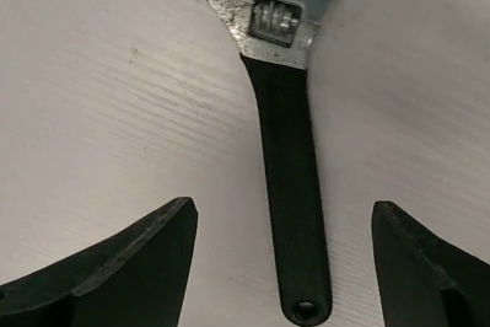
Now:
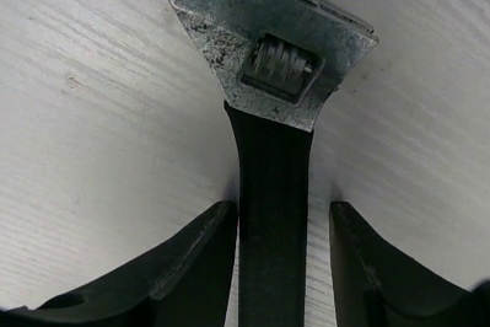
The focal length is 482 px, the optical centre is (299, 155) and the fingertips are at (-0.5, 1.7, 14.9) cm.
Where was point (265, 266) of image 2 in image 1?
[287, 195]
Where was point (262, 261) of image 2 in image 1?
[284, 189]
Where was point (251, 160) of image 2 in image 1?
[264, 97]
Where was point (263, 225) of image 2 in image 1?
[280, 151]
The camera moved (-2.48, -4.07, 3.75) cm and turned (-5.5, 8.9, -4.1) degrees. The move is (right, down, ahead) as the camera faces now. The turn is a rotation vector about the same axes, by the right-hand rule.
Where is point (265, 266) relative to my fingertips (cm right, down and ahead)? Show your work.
In image 1: (287, 195)
Lens distortion: small
Without the rotation = (287, 195) rotated by (5.5, -8.9, 4.1) degrees = (210, 145)
Disparity in y = 145 - 266 = -121 px
Pixels from centre = 145 - 155 = -10 px
Depth = (focal length * move down - pixels from centre * move ahead) / disparity = (482 * (-4.07) - (-10) * 3.75) / (-121) = (-1961.74 - (-37.5)) / (-121) = -1924.24 / (-121) = 15.9 cm
Right of the camera = (x - centre x) * depth / focal length = (265 - 299) * 15.9 / 482 = -1.1 cm
Down from the camera = (y - centre y) * depth / focal length = (266 - 155) * 15.9 / 482 = 3.7 cm
From the fingertips = (right, down, depth) - fingertips = (-1.1, 3.7, 15.9) - (-0.5, 1.7, 14.9) = (-0.6, 2.0, 1.0) cm
Between the fingers? no
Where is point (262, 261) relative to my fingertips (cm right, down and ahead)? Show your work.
In image 1: (284, 189)
Lens distortion: small
Without the rotation = (284, 189) rotated by (5.5, -8.9, 4.1) degrees = (207, 139)
Disparity in y = 139 - 261 = -122 px
Pixels from centre = 139 - 155 = -16 px
Depth = (focal length * move down - pixels from centre * move ahead) / disparity = (482 * (-4.07) - (-16) * 3.75) / (-122) = (-1961.74 - (-60)) / (-122) = -1901.74 / (-122) = 15.6 cm
Right of the camera = (x - centre x) * depth / focal length = (262 - 299) * 15.6 / 482 = -1.2 cm
Down from the camera = (y - centre y) * depth / focal length = (261 - 155) * 15.6 / 482 = 3.4 cm
From the fingertips = (right, down, depth) - fingertips = (-1.2, 3.4, 15.6) - (-0.5, 1.7, 14.9) = (-0.7, 1.7, 0.7) cm
Between the fingers? maybe
